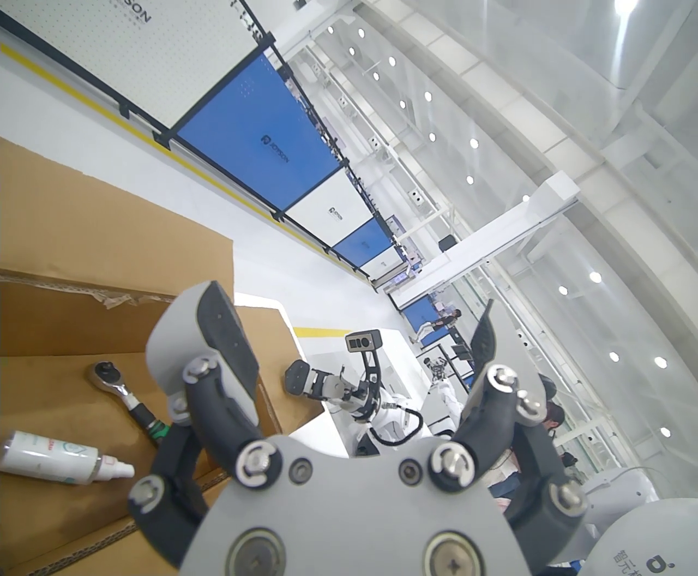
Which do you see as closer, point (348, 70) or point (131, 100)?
point (131, 100)

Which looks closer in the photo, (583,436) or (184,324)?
(184,324)

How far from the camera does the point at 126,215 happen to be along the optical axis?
0.299m

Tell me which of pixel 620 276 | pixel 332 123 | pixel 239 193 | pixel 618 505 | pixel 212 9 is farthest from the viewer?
pixel 332 123

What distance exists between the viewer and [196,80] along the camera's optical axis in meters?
1.770

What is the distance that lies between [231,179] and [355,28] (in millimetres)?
6475

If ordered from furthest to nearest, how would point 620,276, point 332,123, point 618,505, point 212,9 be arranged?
point 332,123 → point 620,276 → point 212,9 → point 618,505

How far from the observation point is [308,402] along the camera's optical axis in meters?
0.479

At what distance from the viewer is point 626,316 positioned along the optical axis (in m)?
4.771

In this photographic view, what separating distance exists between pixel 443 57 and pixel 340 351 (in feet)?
20.629

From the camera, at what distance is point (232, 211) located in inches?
94.72

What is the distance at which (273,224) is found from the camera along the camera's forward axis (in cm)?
313.2

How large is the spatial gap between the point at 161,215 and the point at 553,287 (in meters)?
7.578

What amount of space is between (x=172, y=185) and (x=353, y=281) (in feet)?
11.560

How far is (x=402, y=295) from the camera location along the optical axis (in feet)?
21.666

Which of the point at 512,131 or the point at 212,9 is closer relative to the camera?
the point at 212,9

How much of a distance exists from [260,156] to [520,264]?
6571mm

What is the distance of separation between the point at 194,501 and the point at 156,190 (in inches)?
83.97

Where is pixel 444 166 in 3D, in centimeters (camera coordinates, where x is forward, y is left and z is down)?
(659.0, -222.4, -308.6)

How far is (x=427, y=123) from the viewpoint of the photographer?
631.3 centimetres

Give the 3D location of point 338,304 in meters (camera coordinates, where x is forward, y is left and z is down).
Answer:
(3.615, 0.239, 0.235)

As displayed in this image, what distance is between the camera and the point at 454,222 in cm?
664.3

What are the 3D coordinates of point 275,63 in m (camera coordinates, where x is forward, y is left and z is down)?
(1.965, 0.647, -1.769)
